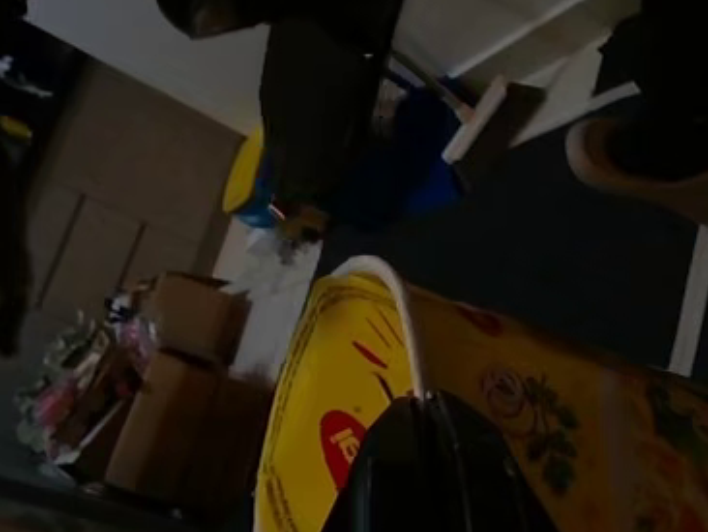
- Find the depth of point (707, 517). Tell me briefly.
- About 14.2cm.
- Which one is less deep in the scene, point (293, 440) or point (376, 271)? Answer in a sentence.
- That's point (376, 271).
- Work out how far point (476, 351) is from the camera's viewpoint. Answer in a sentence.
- The depth is 12.8cm.
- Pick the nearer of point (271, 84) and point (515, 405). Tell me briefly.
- Going with point (515, 405).
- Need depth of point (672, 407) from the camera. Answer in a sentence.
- Its depth is about 15.3cm.
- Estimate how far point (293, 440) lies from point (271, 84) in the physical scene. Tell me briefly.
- Approximately 9.1cm.
